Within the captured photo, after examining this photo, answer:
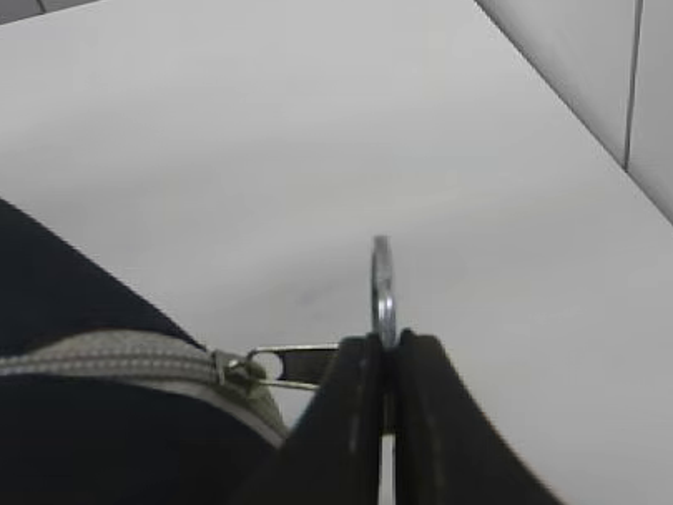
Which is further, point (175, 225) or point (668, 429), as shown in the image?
point (175, 225)

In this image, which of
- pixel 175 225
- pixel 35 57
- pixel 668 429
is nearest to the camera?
pixel 668 429

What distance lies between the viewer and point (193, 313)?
1.421 feet

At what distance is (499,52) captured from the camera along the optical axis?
0.585 meters

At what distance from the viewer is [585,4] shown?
47.8 cm

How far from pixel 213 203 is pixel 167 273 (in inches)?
2.43

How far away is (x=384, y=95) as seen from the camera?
1.864 feet

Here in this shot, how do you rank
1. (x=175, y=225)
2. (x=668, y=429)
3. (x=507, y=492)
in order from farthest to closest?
(x=175, y=225) > (x=668, y=429) > (x=507, y=492)

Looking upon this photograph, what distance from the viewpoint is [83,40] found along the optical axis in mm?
715

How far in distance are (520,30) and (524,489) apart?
57.2cm

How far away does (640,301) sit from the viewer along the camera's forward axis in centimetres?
38.6

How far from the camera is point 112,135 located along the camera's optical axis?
58.7 centimetres

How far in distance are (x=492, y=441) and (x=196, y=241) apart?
404mm

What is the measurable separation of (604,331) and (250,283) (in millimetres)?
186

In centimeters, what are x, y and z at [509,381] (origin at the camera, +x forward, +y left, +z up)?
(36.4, -7.8, -5.8)

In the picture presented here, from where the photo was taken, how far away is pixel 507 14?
24.69 inches

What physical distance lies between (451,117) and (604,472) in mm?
277

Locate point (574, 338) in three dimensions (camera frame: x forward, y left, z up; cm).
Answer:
(37.6, -11.1, -4.0)

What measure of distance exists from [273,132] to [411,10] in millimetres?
187

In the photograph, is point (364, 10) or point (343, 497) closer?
point (343, 497)

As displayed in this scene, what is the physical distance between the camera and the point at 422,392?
98 mm

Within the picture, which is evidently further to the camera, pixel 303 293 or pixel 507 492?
pixel 303 293

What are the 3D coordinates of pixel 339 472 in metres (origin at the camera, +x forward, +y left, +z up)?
(0.083, 0.000, -0.022)
